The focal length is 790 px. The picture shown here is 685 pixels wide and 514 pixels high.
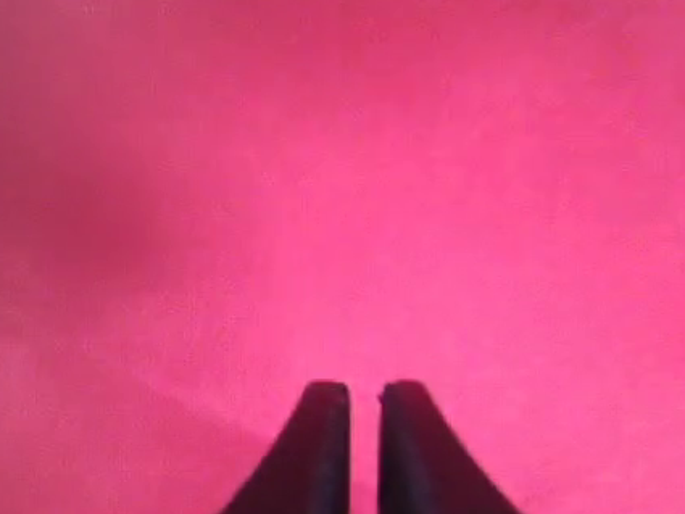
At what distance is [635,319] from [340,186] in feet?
0.206

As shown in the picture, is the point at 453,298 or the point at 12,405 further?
the point at 12,405

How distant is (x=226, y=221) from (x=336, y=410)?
6.9cm

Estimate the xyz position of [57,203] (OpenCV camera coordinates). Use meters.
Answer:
(-0.060, -0.011, 0.169)

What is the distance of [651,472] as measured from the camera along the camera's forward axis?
0.158 meters

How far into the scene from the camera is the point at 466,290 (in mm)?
158

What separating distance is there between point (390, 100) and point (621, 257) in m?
0.054

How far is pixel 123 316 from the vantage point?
171 mm

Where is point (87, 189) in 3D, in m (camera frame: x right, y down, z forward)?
(-0.053, -0.014, 0.168)

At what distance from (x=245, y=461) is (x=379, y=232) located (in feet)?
0.187

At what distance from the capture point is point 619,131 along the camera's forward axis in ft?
0.480

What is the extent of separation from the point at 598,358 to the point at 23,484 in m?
0.126

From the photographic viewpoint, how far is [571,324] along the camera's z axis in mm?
155

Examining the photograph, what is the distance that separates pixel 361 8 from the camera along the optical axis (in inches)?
5.94

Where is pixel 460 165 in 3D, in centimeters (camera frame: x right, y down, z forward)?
(2.3, -1.8, 15.3)

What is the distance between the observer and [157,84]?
0.162 m

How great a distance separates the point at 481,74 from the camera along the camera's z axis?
14.8cm

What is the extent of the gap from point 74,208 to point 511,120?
92 mm

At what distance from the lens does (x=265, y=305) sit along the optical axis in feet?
0.543

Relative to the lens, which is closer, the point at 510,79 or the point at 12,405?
the point at 510,79
